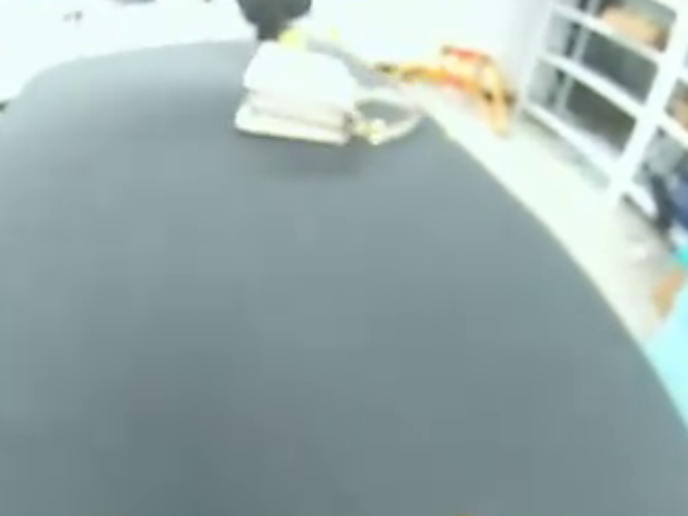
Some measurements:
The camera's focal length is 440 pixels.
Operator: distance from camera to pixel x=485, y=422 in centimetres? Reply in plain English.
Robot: Pixel x=485, y=422 sits about 27.4 cm away.
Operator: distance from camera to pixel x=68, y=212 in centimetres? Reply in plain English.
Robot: Pixel x=68, y=212 sits about 37.3 cm away.
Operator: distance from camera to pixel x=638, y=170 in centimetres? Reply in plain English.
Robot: Pixel x=638, y=170 sits about 273.8 cm away.
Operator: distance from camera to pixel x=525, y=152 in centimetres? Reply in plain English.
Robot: Pixel x=525, y=152 sits about 282.2 cm away.
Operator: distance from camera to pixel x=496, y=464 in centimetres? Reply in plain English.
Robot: Pixel x=496, y=464 sits about 25.1 cm away.
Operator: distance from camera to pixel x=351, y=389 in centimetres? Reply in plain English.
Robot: Pixel x=351, y=389 sits about 27.6 cm away.
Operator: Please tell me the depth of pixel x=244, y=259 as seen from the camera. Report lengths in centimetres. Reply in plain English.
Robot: Roughly 35.4 cm.
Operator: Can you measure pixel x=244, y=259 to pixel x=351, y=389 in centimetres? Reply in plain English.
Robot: My estimate is 14.2 cm.
